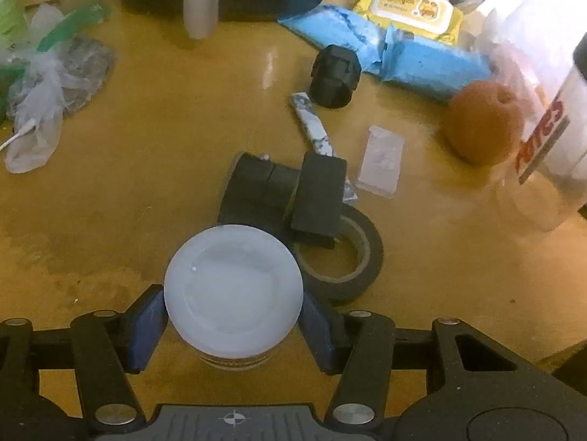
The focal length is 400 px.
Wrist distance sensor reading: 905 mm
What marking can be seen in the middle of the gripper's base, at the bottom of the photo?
It has a small round mark with crossing lines.
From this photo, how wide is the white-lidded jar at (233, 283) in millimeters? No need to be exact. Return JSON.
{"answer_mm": 53}
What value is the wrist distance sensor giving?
The wrist distance sensor reads 905 mm.
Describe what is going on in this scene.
A dark gripper has its fingers on either side of a round container above a brown tabletop. Behind the container are a roll of tape and some dark parts, with packets, plastic bags, a round orange-brown object and a clear container further out.
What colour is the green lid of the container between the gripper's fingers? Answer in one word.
White
